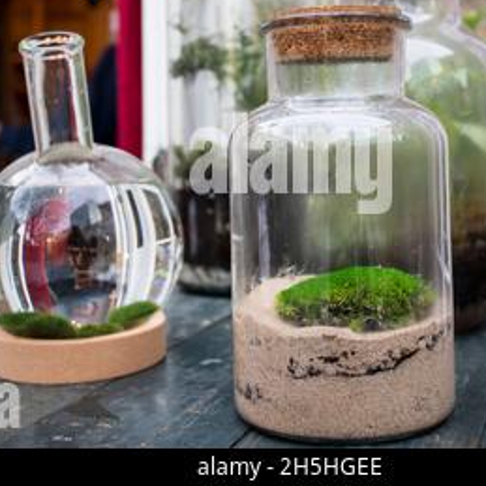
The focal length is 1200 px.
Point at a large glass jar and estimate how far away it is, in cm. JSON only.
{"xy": [340, 237], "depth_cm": 79.6}
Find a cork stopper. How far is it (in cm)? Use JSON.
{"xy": [336, 32], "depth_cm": 79.3}
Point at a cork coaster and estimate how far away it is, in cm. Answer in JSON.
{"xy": [75, 355], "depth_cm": 90.6}
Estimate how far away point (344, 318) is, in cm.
77.3
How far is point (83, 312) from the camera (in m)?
0.93
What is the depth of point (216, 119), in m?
1.22
